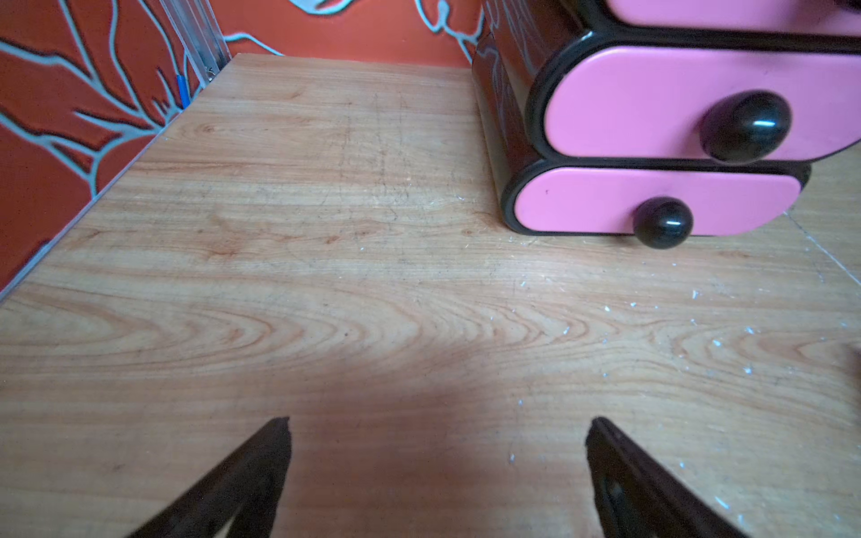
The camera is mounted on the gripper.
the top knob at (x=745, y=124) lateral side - right
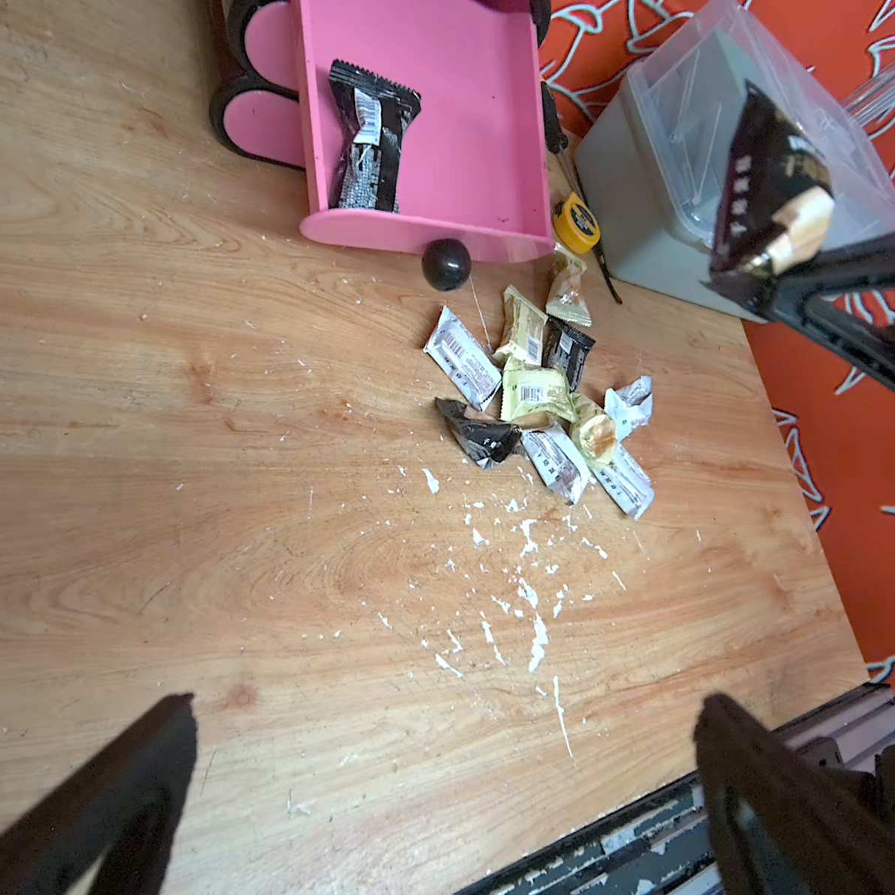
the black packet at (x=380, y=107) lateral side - left
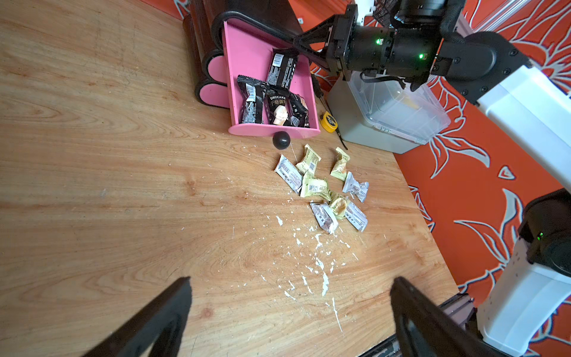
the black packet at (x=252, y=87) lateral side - left
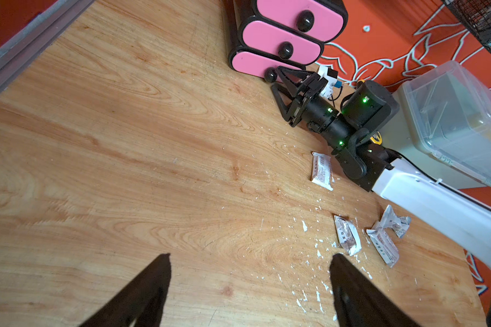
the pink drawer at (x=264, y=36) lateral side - right
